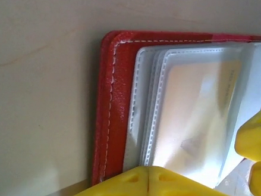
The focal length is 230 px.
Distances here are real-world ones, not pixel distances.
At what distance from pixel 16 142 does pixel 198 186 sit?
2.15 inches

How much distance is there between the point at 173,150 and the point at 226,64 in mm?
51

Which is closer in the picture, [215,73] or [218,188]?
[215,73]

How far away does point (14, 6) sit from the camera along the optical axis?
0.176 feet

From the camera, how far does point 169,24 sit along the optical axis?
0.090 m

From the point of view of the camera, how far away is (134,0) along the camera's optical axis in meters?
0.075

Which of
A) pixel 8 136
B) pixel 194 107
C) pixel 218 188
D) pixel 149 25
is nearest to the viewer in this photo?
pixel 8 136

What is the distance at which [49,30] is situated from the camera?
0.199 feet

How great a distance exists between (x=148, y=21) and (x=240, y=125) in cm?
10.7

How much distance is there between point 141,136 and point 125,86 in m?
0.022

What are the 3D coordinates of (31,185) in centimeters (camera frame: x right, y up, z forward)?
(-2.9, -2.6, 7.2)

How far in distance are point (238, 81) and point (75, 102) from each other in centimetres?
10.0

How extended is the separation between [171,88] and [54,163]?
0.048m

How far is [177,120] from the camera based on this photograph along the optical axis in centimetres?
9.9

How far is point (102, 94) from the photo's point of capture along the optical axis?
7.0cm

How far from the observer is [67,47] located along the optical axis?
0.065m

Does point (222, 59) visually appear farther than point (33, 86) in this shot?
Yes

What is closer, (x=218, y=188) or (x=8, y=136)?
(x=8, y=136)

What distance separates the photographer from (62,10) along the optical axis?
0.201 ft

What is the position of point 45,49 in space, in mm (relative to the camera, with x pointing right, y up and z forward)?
(-22, 13, 62)

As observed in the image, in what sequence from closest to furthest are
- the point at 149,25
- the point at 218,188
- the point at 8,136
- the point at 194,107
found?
1. the point at 8,136
2. the point at 149,25
3. the point at 194,107
4. the point at 218,188

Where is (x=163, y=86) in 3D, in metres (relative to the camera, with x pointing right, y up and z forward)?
(0.012, 0.004, 0.085)

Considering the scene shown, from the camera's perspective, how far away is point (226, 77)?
0.119 m
